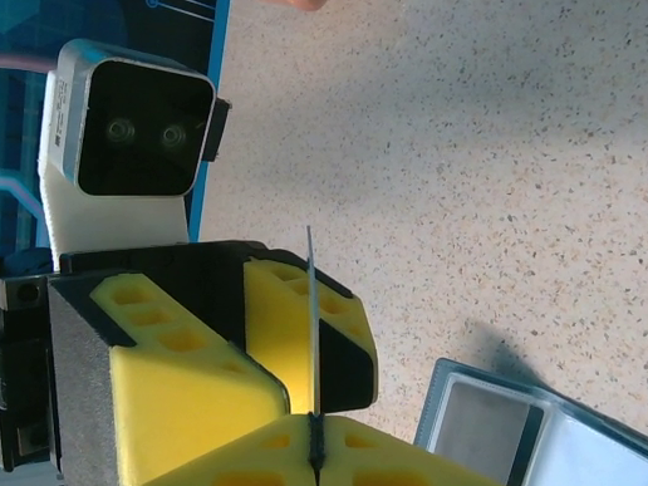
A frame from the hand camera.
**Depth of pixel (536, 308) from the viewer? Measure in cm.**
It's about 30.3 centimetres away.

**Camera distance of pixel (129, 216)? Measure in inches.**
It's 6.7 inches away.

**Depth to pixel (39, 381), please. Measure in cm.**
Approximately 14.4 centimetres.

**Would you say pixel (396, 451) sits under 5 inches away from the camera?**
yes

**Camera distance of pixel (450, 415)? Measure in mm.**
I'd say 308 millimetres.

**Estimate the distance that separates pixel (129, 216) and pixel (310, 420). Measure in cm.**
Just about 11.5 centimetres.

